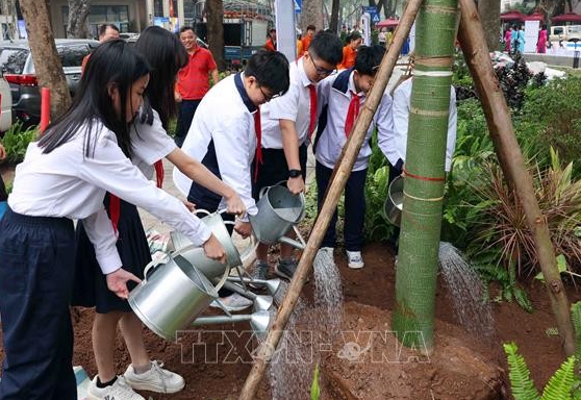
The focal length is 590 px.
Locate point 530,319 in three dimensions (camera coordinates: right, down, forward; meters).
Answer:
(1.37, 0.68, 3.33)

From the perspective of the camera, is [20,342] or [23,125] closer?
[20,342]

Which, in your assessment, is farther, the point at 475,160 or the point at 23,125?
the point at 23,125

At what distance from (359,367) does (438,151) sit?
3.16 feet

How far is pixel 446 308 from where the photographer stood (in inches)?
135

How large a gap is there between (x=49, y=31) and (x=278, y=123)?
16.0 ft

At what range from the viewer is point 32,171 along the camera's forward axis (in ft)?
6.49

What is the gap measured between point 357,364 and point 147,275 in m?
0.96

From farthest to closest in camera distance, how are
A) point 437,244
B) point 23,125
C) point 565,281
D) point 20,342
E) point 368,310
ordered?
point 23,125, point 565,281, point 368,310, point 437,244, point 20,342

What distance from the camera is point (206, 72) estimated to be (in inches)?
297

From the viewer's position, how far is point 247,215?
2896mm

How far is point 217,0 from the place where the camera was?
11.4m

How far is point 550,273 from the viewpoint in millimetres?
2404

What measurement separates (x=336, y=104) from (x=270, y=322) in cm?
176

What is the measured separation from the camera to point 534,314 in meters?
3.37

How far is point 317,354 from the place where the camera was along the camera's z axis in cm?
265

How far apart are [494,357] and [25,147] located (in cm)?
659

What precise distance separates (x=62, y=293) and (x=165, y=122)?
0.87 m

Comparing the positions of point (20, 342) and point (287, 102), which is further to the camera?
point (287, 102)

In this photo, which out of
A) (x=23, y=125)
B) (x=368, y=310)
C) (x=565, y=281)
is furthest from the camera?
(x=23, y=125)

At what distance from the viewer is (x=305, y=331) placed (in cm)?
281

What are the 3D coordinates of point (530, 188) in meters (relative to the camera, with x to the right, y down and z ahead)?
(0.97, -0.05, 2.37)

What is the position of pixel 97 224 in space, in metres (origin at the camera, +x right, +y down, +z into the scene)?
(-0.74, 0.09, 2.28)
